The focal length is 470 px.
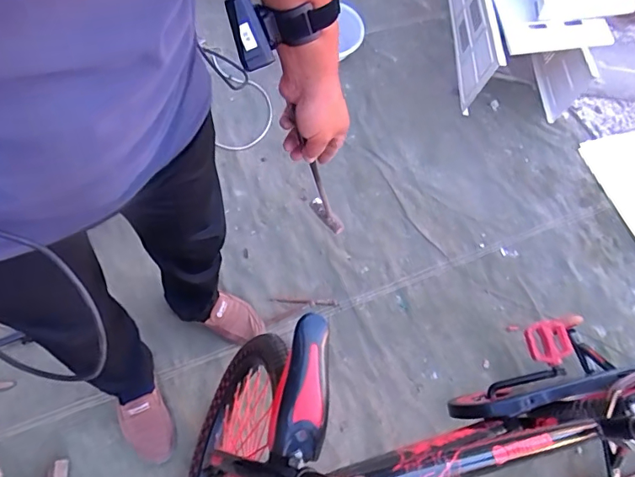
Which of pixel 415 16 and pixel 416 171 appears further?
pixel 415 16

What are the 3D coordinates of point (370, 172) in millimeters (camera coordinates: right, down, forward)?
(164, -206, 1471)

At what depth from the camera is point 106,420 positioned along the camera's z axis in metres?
1.082

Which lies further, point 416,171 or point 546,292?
point 416,171

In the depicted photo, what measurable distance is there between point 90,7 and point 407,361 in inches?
43.82

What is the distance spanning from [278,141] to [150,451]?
3.044ft

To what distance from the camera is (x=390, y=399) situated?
116.1cm

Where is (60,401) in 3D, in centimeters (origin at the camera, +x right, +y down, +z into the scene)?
(-58.6, 37.1, 107.7)

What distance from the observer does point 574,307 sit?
128.7 centimetres

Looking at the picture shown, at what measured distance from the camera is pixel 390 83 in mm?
1575

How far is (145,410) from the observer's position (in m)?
1.048

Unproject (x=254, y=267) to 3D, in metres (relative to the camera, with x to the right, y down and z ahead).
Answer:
(-0.172, 0.080, 1.295)

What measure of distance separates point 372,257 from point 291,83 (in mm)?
862

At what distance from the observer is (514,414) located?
85.1cm

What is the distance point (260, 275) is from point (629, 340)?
3.197 feet

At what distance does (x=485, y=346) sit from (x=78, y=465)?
3.310ft

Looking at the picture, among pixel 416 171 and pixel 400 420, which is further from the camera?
pixel 416 171

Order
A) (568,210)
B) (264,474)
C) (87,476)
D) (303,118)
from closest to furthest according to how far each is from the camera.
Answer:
1. (303,118)
2. (264,474)
3. (87,476)
4. (568,210)

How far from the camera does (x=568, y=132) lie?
173.4 centimetres

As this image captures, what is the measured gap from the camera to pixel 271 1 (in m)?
0.471

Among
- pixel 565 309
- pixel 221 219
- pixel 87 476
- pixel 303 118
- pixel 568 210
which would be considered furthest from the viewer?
pixel 568 210

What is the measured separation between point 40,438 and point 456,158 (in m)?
1.341

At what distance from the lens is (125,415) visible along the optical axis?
3.384 feet
